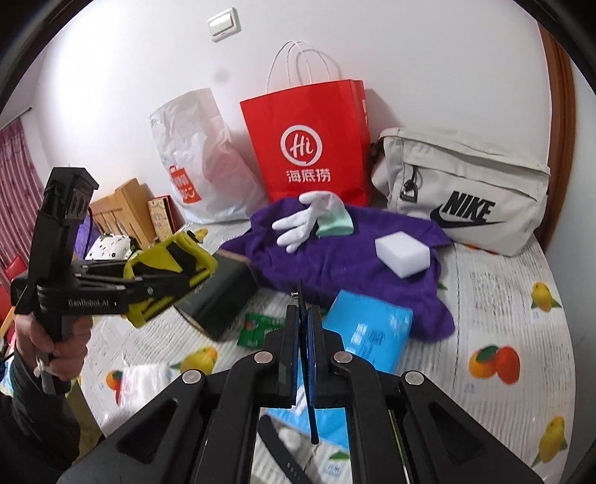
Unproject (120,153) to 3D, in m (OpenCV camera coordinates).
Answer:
(-0.859, -0.472, 0.749)

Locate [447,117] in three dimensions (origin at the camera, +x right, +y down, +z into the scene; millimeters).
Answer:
(307, -290, 352)

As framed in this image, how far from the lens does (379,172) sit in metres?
0.404

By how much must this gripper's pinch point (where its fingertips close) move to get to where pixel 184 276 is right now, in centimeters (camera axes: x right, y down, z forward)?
(-10.7, -1.5, 5.5)

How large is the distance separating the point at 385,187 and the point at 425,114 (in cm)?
20.1

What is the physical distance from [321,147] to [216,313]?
334mm

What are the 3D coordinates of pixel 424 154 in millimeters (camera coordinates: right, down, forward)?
(198, -160, 310)

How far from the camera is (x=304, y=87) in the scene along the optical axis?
32.7 centimetres

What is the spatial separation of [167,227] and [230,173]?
579 millimetres

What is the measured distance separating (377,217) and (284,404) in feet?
1.268

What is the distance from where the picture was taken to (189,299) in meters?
0.280

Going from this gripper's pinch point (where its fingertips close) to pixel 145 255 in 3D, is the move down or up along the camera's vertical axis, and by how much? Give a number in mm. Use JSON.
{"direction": "up", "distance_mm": 34}

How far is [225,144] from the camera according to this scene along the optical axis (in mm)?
462

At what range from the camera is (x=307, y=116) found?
362mm

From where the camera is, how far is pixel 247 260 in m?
0.325

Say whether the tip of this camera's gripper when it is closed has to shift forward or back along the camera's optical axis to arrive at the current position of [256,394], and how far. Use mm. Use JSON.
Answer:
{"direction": "back", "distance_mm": 65}

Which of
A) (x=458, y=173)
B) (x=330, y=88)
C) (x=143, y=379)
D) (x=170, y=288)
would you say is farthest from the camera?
(x=330, y=88)

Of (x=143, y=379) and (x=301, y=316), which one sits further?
(x=143, y=379)

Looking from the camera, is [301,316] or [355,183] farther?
[355,183]

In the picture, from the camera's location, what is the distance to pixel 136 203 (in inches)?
31.91

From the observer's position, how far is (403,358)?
0.229 metres

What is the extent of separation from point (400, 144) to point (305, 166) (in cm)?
19.0

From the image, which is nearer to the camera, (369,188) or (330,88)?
(330,88)

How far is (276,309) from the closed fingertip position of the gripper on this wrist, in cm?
20.3

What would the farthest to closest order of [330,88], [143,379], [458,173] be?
[330,88] → [458,173] → [143,379]

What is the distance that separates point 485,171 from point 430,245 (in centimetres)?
16.4

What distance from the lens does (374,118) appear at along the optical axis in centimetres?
42.0
